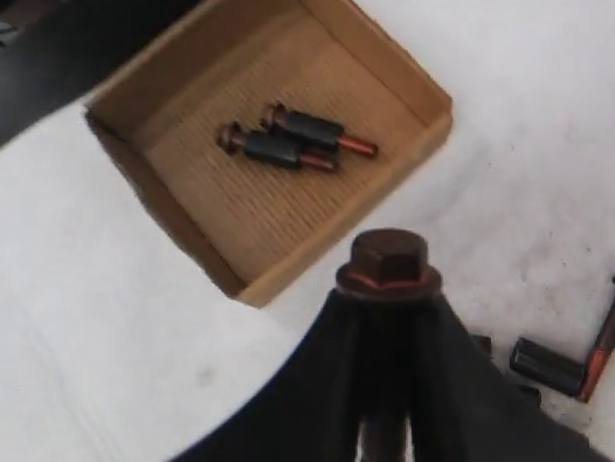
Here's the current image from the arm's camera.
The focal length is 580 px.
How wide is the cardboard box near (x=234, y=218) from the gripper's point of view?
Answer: 16.6 centimeters wide.
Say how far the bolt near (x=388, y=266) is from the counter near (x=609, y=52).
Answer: The distance is about 31.6 centimeters.
